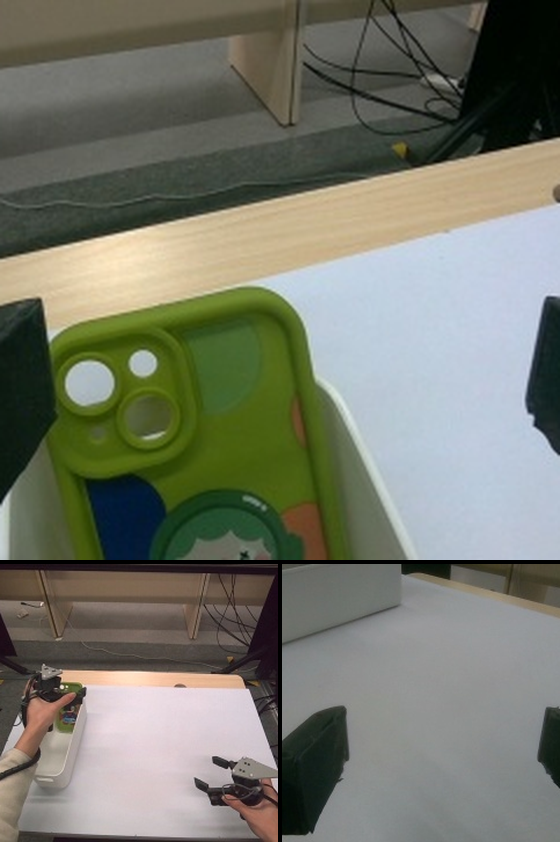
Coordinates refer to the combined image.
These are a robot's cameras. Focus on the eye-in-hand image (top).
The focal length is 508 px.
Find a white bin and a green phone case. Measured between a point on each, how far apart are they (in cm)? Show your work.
White bin: at (356, 479), depth: about 14.4 cm
Green phone case: at (206, 430), depth: about 14.5 cm
Offset in the image plane: about 4.5 cm
Depth offset = 14.5 - 14.4 = 0.1 cm
Straight-line distance = sqrt(offset in the image plane^2 + depth offset^2) = sqrt(4.5^2 + 0.1^2) = 4.5 cm
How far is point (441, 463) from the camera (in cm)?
24.7
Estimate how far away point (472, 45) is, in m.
2.147
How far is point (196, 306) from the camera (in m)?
0.142
